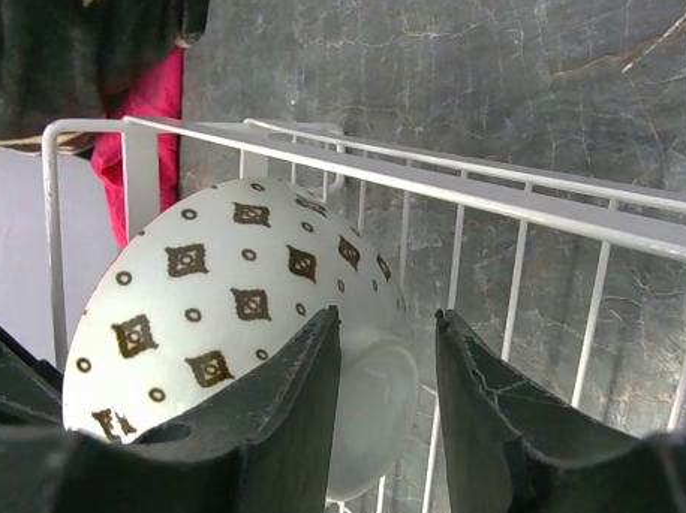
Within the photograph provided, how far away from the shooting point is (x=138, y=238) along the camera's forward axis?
0.522ft

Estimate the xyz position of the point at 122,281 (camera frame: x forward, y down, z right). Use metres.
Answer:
(0.153, 0.007, -0.056)

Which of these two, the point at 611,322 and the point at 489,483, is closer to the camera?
the point at 489,483

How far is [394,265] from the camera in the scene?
0.287 metres

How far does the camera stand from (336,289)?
0.161m

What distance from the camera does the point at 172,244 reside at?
6.14 inches

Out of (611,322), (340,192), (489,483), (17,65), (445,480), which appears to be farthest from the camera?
(17,65)

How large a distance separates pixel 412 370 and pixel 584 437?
102 millimetres

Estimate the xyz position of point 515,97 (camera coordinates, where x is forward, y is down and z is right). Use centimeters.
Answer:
(21.6, -6.0, 6.5)

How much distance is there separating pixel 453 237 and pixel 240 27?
0.224m

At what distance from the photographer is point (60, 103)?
467mm

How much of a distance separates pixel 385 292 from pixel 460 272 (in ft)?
0.275

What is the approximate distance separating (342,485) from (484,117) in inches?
5.85

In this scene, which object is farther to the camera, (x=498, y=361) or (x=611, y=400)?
(x=611, y=400)

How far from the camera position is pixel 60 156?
715 millimetres

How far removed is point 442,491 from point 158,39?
1.169 feet

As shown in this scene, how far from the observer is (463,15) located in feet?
0.759

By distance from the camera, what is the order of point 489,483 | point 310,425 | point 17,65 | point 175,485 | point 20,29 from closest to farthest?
point 175,485 < point 489,483 < point 310,425 < point 20,29 < point 17,65

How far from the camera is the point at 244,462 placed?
0.182ft

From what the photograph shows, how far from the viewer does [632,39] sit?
17.6cm

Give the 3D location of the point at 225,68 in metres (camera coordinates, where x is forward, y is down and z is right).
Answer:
(0.409, -0.129, -0.080)

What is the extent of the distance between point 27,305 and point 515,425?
2.591 ft

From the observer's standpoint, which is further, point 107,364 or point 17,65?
point 17,65
